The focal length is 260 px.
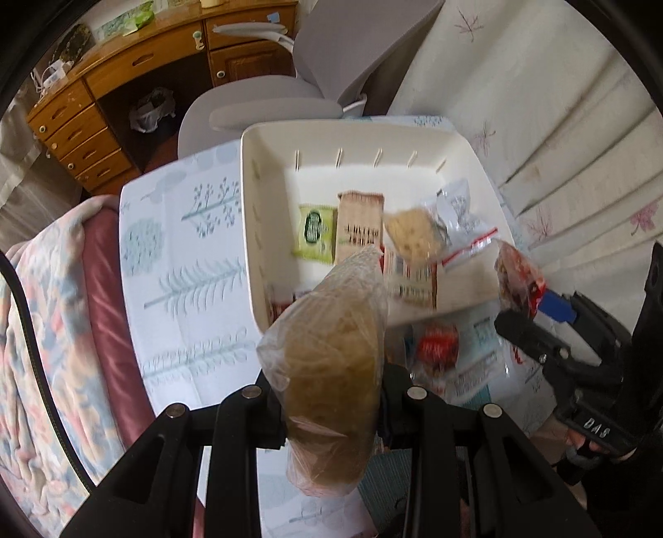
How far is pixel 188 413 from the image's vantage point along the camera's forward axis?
2.61 inches

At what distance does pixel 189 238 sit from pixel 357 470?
1.034 feet

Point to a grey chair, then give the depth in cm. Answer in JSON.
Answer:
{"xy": [289, 103], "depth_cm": 35.3}

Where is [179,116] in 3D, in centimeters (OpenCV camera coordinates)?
(-82.5, -90.1, 100.7)

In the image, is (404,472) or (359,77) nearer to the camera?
(404,472)

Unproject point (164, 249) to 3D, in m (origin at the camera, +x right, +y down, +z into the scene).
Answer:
(-0.218, -0.041, 0.284)

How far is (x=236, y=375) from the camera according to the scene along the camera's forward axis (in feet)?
0.864

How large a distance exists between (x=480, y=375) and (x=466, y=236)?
0.176 meters

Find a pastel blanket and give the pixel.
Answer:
(45,331)

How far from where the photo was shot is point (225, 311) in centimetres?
27.9

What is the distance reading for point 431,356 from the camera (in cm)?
24.0

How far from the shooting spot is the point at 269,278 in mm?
291

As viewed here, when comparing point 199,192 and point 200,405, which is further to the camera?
point 199,192

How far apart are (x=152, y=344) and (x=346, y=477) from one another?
285 mm

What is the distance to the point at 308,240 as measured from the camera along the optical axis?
11.56 inches

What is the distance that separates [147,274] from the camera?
27.3 cm

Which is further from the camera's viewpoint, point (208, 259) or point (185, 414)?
point (208, 259)

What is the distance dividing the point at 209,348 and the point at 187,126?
677mm

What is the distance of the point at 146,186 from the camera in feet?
0.985
